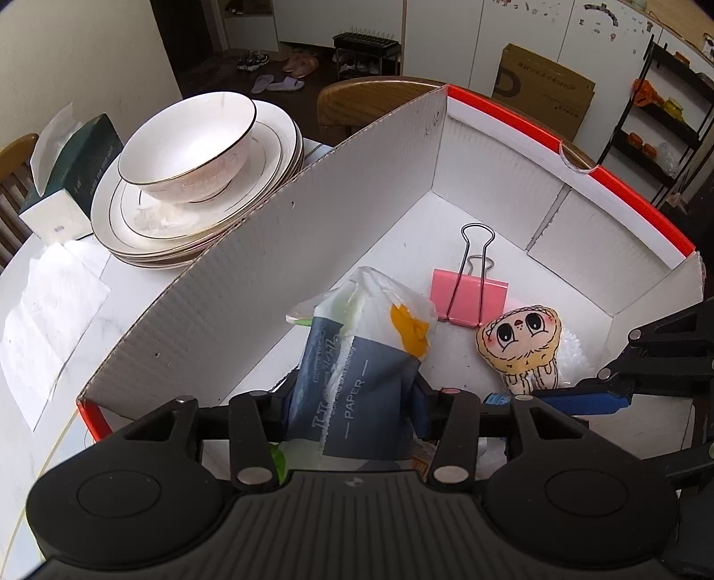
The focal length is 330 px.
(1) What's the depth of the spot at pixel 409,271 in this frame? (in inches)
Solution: 9.6
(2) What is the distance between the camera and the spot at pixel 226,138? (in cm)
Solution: 23.5
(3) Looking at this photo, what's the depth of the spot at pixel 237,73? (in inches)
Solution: 75.3
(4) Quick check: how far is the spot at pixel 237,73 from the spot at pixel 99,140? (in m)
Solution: 2.245
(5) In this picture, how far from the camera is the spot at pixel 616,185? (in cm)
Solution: 15.0
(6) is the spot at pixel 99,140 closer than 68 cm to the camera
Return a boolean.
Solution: true
